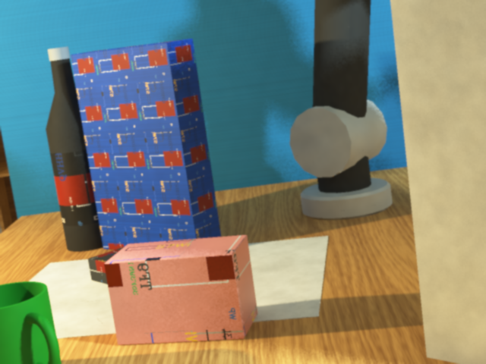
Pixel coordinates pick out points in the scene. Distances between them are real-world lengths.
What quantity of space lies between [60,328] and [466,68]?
53.5 centimetres

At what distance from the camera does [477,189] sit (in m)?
0.678

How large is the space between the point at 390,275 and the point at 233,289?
228 mm

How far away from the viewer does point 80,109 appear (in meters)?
1.247

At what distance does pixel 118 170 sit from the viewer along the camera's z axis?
1.231 meters

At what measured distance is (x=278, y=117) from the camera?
1599 millimetres

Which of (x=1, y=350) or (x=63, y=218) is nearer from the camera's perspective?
(x=1, y=350)

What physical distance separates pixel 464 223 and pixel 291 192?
0.820 metres

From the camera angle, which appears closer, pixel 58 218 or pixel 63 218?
pixel 63 218

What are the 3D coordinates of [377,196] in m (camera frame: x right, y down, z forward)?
(0.196, 0.022, 1.270)

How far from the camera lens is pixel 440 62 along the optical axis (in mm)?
674

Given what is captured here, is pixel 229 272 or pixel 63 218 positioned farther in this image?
pixel 63 218

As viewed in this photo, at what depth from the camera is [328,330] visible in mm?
843

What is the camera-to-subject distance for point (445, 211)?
2.304 ft

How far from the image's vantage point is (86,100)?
1.236m

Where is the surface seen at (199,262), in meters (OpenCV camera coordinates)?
(-0.042, 0.078, 0.840)

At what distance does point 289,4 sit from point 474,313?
96.2cm
